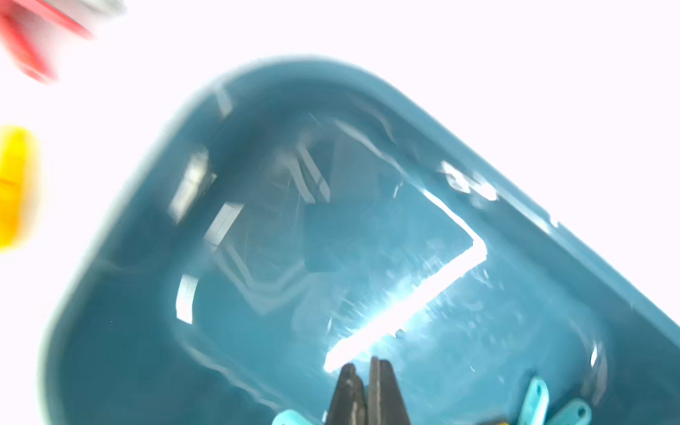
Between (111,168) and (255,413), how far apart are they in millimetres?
137

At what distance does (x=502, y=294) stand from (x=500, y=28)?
0.409ft

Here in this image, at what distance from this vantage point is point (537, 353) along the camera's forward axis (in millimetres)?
182

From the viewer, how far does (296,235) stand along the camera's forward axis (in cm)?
17.0

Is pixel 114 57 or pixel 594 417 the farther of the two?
pixel 594 417

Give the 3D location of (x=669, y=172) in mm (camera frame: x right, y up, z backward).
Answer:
(170, 19, -162)

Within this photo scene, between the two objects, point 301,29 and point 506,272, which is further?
point 506,272

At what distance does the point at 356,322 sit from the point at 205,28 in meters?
0.153

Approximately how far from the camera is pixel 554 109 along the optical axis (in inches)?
6.14

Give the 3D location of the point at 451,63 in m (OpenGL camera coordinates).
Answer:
(0.053, 0.067, -0.152)

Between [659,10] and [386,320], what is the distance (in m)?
0.196

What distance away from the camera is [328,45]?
15.1 cm

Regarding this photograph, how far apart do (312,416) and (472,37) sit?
20.1 cm

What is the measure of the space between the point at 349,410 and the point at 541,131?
0.150 metres

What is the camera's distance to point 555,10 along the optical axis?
0.478 feet

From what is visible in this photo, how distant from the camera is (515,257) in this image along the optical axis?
0.561 feet

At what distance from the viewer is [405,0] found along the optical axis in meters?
0.146

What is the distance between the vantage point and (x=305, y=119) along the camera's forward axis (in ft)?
0.516

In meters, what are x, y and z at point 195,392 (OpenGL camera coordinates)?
(-0.072, -0.084, -0.182)

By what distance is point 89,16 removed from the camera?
0.151 m
